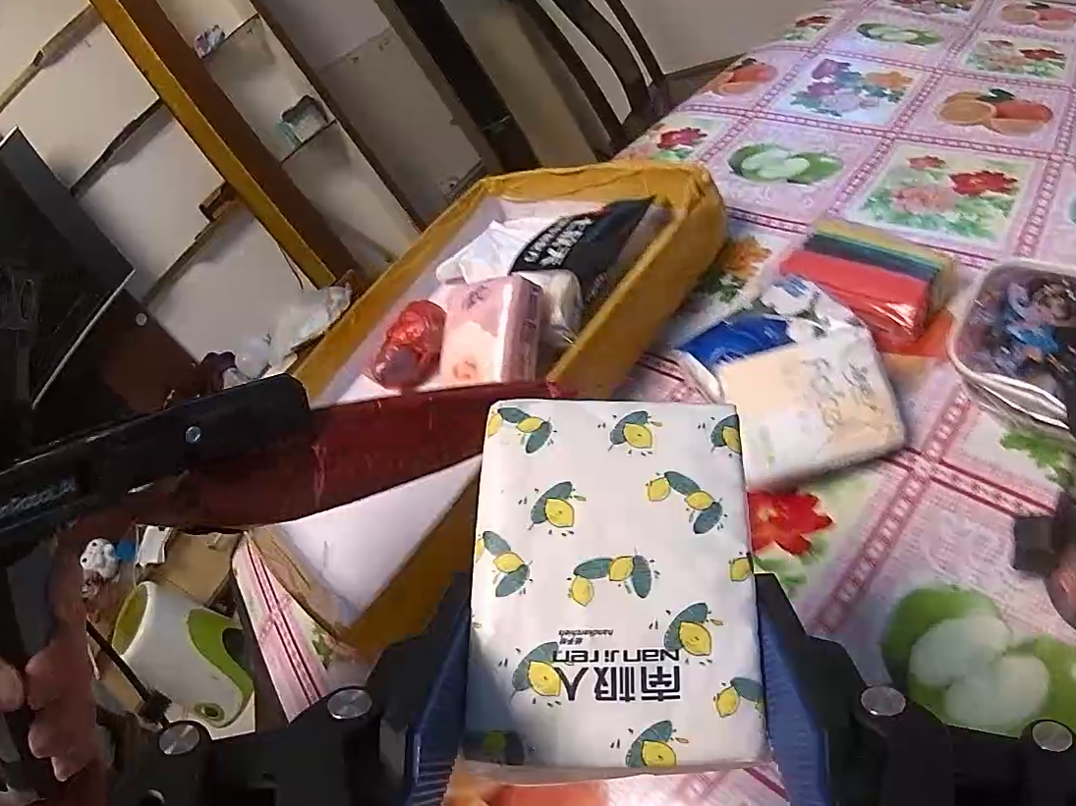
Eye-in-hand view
Which way would a fan aimed from the red packet at 397,446 at the lemon-print tissue pack push the air, left or right as seen by the camera? Answer in JSON. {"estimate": "right"}
Assuming the lemon-print tissue pack and the red packet at 397,446 were identical in real size, which would cover more pixels, the red packet at 397,446 or the lemon-print tissue pack? Answer in JSON. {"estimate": "the lemon-print tissue pack"}
Counting sideways only, which of the red packet at 397,446 or the lemon-print tissue pack sits farther from the right side of the frame? Answer in JSON. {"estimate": "the red packet"}
Which of the lemon-print tissue pack or the red packet at 397,446 would a wiper moving downward from the image's top border reach sooner? Answer in JSON. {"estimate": "the red packet"}
If the arm drove the camera straight at either of the red packet at 397,446 or the lemon-print tissue pack at the same speed, which would leave less time to stop before impact? Answer in JSON. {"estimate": "the lemon-print tissue pack"}
